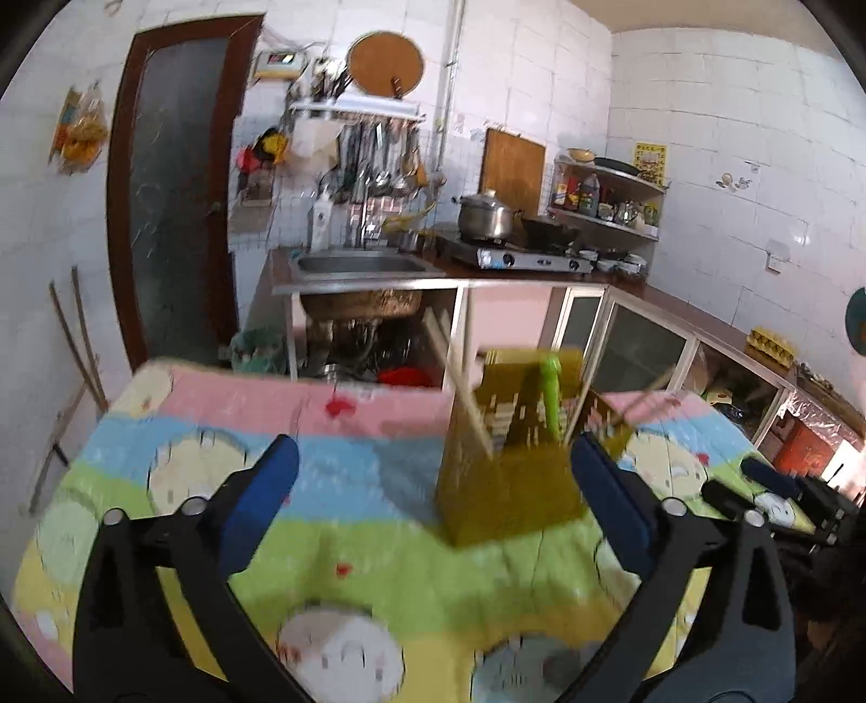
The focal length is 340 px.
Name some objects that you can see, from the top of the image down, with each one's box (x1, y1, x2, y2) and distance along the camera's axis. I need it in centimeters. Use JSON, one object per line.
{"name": "rectangular wooden cutting board", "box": [479, 128, 545, 216], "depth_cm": 161.9}
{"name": "white soap bottle", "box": [309, 187, 333, 252], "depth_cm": 127.2}
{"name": "silver cooking pot", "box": [452, 189, 515, 241], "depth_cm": 128.2}
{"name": "gas stove", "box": [435, 226, 592, 274], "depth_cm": 122.9}
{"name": "metal sink", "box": [290, 249, 442, 281], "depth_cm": 113.7}
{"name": "yellow plastic basket", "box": [436, 349, 586, 546], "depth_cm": 23.8}
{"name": "green plastic utensil", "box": [540, 354, 562, 441], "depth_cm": 27.4}

